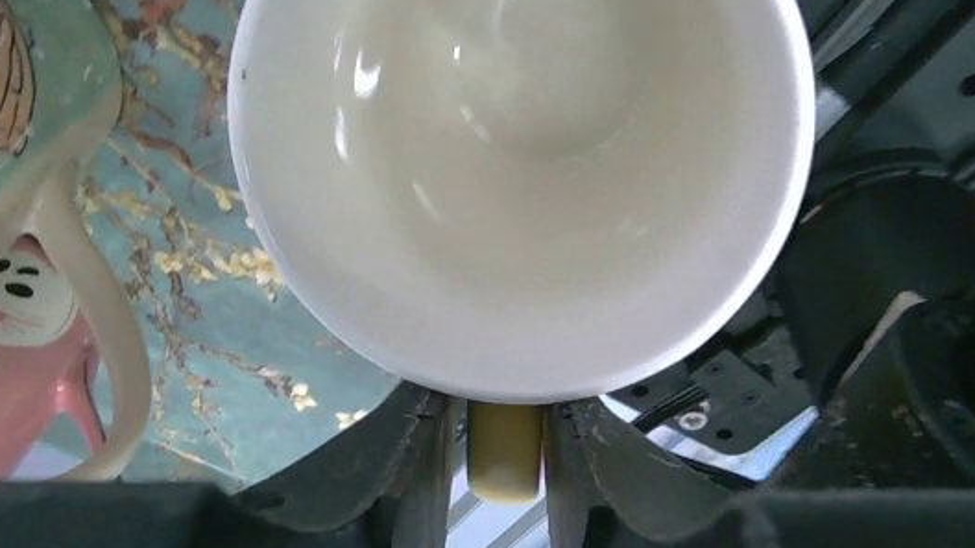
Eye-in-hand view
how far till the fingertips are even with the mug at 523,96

35 mm.

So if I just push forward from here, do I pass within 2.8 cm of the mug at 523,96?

No.

